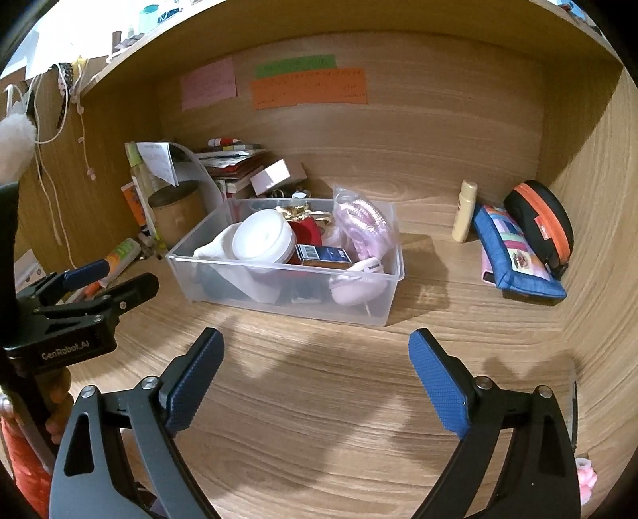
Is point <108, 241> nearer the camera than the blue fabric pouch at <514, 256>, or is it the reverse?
The blue fabric pouch at <514, 256>.
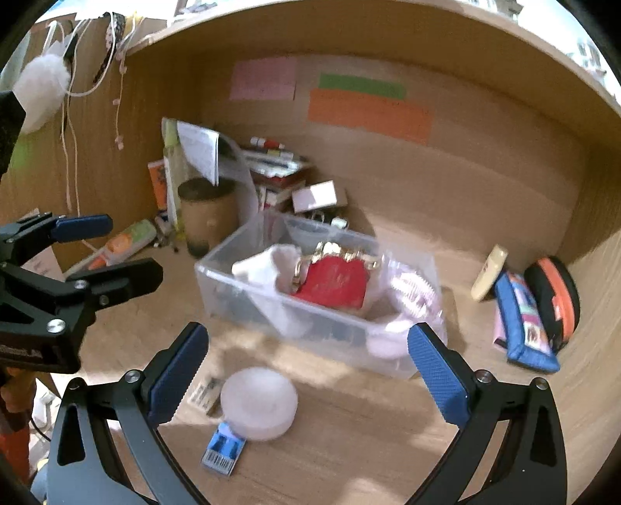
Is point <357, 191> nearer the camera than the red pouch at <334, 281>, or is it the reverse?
The red pouch at <334, 281>.
